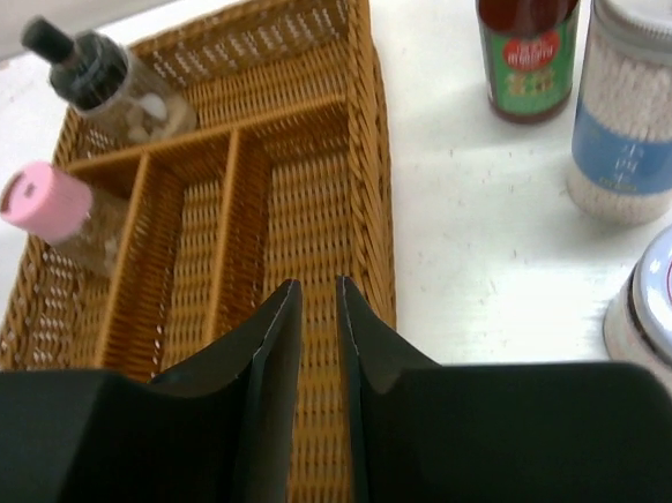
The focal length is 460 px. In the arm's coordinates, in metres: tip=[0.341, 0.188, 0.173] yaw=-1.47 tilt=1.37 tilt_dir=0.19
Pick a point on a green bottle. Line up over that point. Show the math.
Green bottle: at (528, 36)
Where the gripper would land: (423, 368)
Gap right in the picture ≈ 0.091 m
Gap up in the picture ≈ 0.148 m
Picture right, in the arm's axes = (cos(yaw), sin(yaw)) = (cos(-1.47), sin(-1.47)) = (0.101, -0.995)
Picture up, in the arm's axes = (-sin(yaw), cos(yaw)) = (0.995, 0.101)
Move = gap right · picture right + gap up · picture up = 0.091 · (0.101, -0.995) + 0.148 · (0.995, 0.101) = (0.156, -0.076) m
Target = tip + move = (0.341, 0.188) + (0.156, -0.076) = (0.497, 0.112) m
Distance to move = √(0.156² + (-0.076)²) = 0.174 m
Lined up before the move (within 0.02 m)? 0.174 ≥ 0.02, so no
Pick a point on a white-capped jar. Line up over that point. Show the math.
White-capped jar: at (643, 121)
Where the gripper would land: (423, 368)
Gap right in the picture ≈ 0.121 m
Gap up in the picture ≈ 0.069 m
Picture right, in the arm's axes = (cos(yaw), sin(yaw)) = (cos(-1.47), sin(-1.47)) = (0.101, -0.995)
Picture up, in the arm's axes = (-sin(yaw), cos(yaw)) = (0.995, 0.101)
Move = gap right · picture right + gap up · picture up = 0.121 · (0.101, -0.995) + 0.069 · (0.995, 0.101) = (0.081, -0.113) m
Target = tip + move = (0.341, 0.188) + (0.081, -0.113) = (0.422, 0.075) m
Distance to move = √(0.081² + (-0.113)²) = 0.139 m
Lined up before the move (within 0.02 m)? 0.139 ≥ 0.02, so no
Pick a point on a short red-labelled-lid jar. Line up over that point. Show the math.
Short red-labelled-lid jar: at (665, 295)
Where the gripper would land: (423, 368)
Gap right in the picture ≈ 0.109 m
Gap up in the picture ≈ 0.000 m
Picture right, in the arm's axes = (cos(yaw), sin(yaw)) = (cos(-1.47), sin(-1.47)) = (0.101, -0.995)
Picture up, in the arm's axes = (-sin(yaw), cos(yaw)) = (0.995, 0.101)
Move = gap right · picture right + gap up · picture up = 0.109 · (0.101, -0.995) + 0.000 · (0.995, 0.101) = (0.011, -0.108) m
Target = tip + move = (0.341, 0.188) + (0.011, -0.108) = (0.352, 0.080) m
Distance to move = √(0.011² + (-0.108)²) = 0.109 m
Lined up before the move (within 0.02 m)? 0.109 ≥ 0.02, so no
